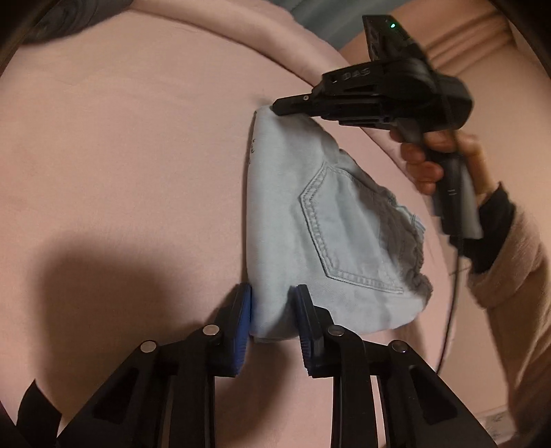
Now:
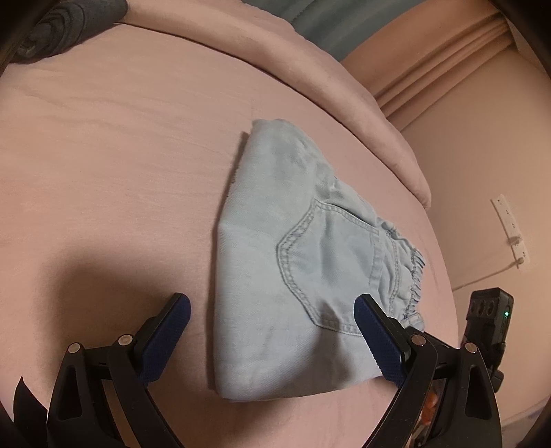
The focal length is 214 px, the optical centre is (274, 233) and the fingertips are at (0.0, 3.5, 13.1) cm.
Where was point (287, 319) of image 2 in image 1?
[313, 266]
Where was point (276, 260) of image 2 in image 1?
[301, 209]
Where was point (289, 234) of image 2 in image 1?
[308, 187]
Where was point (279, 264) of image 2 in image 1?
[304, 213]
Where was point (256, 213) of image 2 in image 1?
[278, 175]
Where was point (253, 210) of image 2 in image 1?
[276, 173]
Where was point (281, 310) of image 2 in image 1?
[308, 257]
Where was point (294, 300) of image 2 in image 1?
[317, 247]
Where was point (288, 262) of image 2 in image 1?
[313, 210]
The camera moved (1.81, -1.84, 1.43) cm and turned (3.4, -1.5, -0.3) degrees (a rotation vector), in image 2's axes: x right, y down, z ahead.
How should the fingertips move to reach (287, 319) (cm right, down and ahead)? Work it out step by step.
Match in image 1: (313, 266)
Lens distortion: too large to triangulate
Estimated depth ≈ 11.1 cm
Right of the camera ≈ 0.7 cm
Down from the camera ≈ 4.7 cm
From the fingertips = (right, down, depth) − fingertips = (0.7, 4.7, 11.1) − (0.0, 3.5, 13.1) = (0.7, 1.2, -2.0) cm
Between the fingers? yes
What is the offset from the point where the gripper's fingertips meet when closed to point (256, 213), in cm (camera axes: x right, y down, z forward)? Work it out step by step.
Match in image 1: (278, 175)
Lens distortion: small
Without the rotation = (278, 175) rotated by (-3.4, 1.5, 0.3) degrees = (284, 188)
Disparity in x = 284 − 256 = 28 px
Pixels from centre = 284 − 274 = 10 px
Depth = (focal length × move right − pixels from centre × move ahead) ÷ disparity = (214 × 1.81 − 10 × 1.43) ÷ 28 = (387.34 − 14.3) ÷ 28 = 373.04 ÷ 28 = 13.3 cm
Right of the camera = (x − centre x) × depth ÷ focal length = (256 − 274) × 13.3 ÷ 214 = -1.1 cm
Down from the camera = (y − centre y) × depth ÷ focal length = (213 − 233) × 13.3 ÷ 214 = -1.2 cm
From the fingertips = (right, down, depth) − fingertips = (-1.1, -1.2, 13.3) − (0.0, 3.5, 13.1) = (-1.1, -4.7, 0.2) cm
Between the fingers? no
